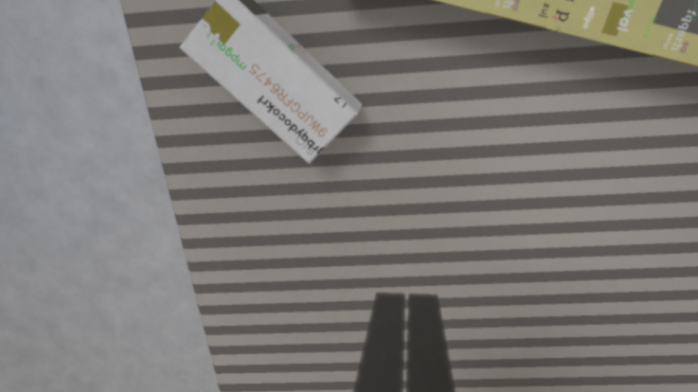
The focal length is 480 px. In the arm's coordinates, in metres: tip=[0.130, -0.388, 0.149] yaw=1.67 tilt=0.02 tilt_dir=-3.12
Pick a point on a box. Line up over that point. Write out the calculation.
Box: at (270, 73)
Going straight down, the gripper lands at: (409, 153)
Gap right in the image ≈ -0.058 m
Gap up in the image ≈ 0.040 m
Image right, in the arm's axes = (cos(yaw), sin(yaw)) = (cos(1.67), sin(1.67)) = (-0.099, 0.995)
Image up, in the arm's axes = (-sin(yaw), cos(yaw)) = (-0.995, -0.099)
Move = gap right · image right + gap up · image up = -0.058 · (-0.099, 0.995) + 0.040 · (-0.995, -0.099) = (-0.034, -0.062) m
Target = tip + move = (0.130, -0.388) + (-0.034, -0.062) = (0.096, -0.450) m
Distance to move = √((-0.034)² + (-0.062)²) = 0.071 m
Lined up before the move (within 0.02 m)? 0.071 ≥ 0.02, so no
